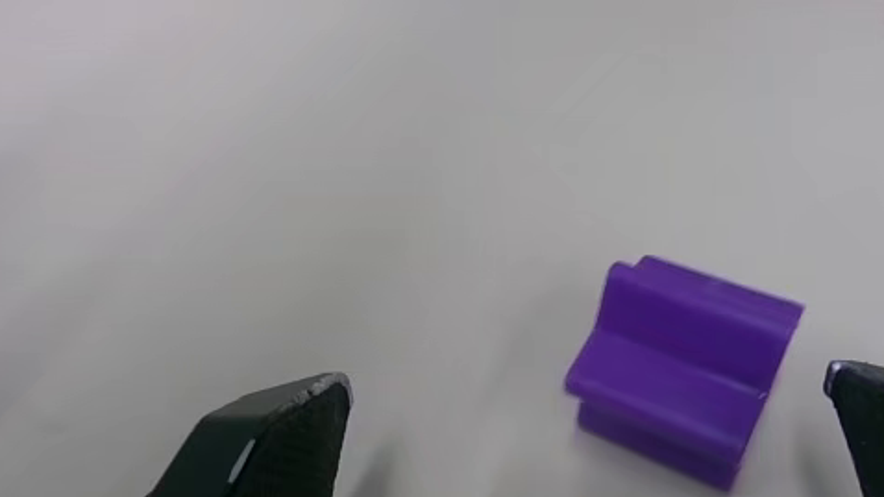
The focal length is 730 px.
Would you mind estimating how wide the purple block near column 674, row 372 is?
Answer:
2.9 cm
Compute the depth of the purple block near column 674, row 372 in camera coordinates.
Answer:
11.6 cm
